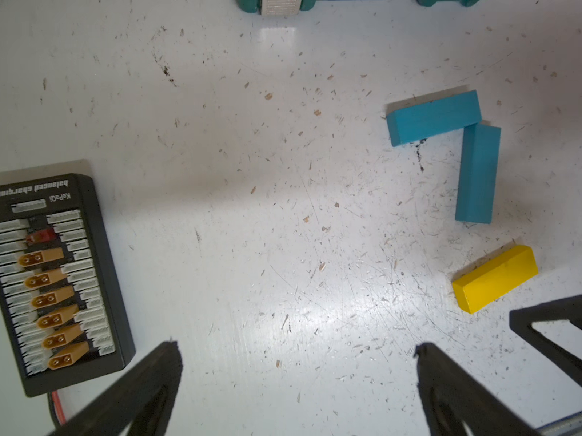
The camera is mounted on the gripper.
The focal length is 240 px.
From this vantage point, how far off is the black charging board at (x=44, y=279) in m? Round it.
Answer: 0.17
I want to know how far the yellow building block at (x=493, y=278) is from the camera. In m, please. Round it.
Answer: 0.25
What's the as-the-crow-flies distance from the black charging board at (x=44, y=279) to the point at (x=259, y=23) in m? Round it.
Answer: 0.25
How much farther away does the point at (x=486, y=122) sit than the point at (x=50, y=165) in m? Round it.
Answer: 0.06
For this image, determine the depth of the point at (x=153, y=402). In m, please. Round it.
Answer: 0.08
